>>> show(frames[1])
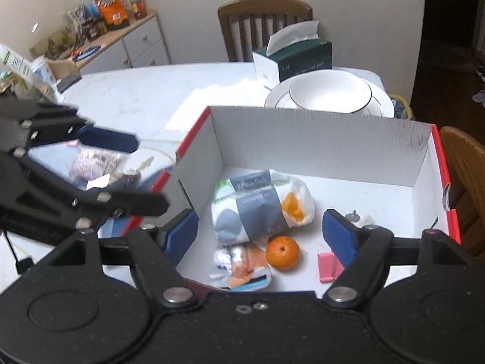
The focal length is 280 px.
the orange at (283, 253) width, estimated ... 38mm
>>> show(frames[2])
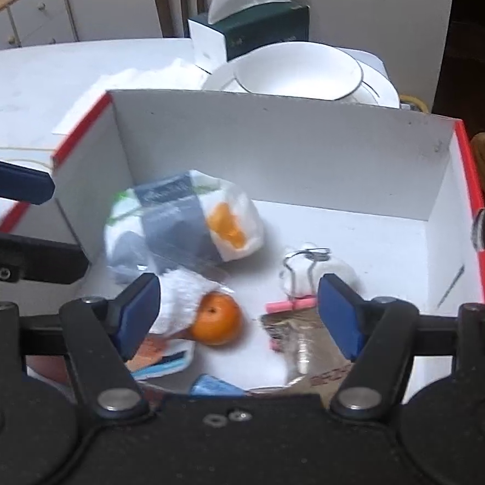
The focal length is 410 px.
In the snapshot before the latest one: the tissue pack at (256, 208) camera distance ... 282mm
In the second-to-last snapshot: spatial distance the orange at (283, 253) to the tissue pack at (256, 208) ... 55mm
